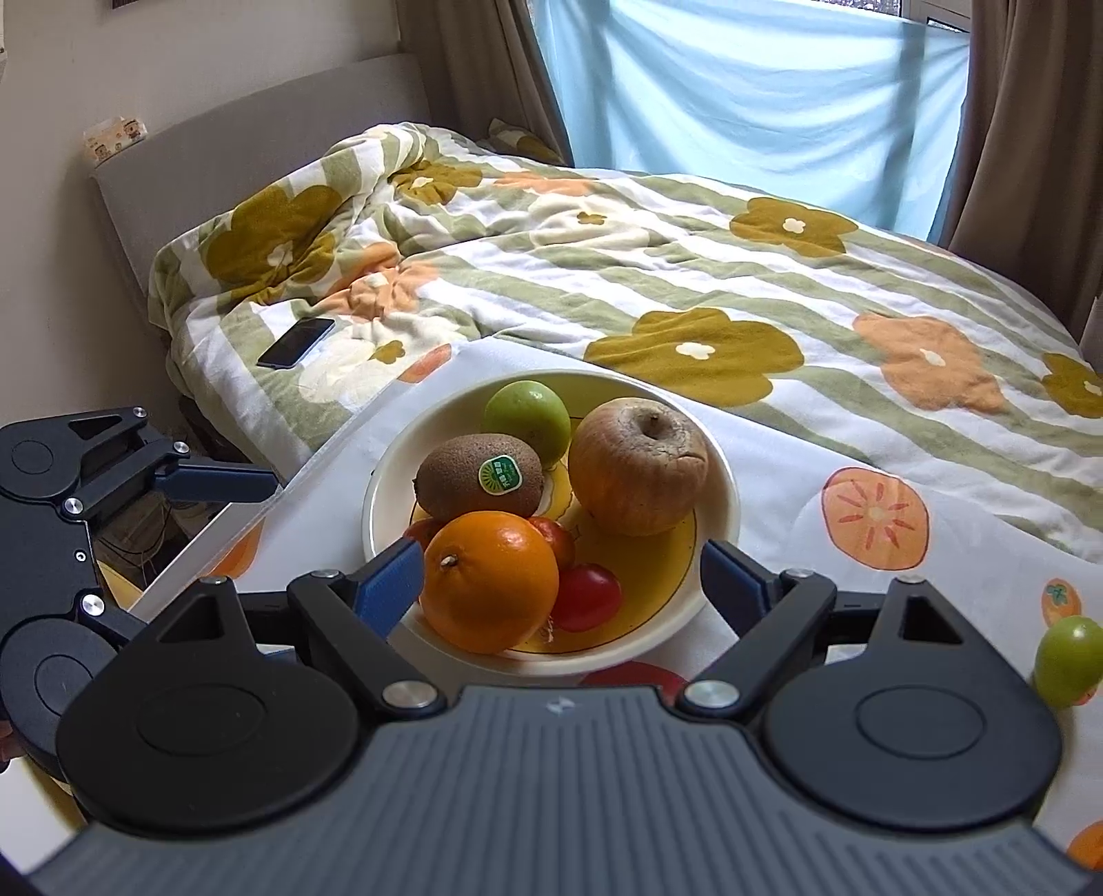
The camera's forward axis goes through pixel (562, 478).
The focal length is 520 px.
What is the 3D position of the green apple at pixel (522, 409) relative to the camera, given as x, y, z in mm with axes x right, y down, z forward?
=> (-19, -9, 287)
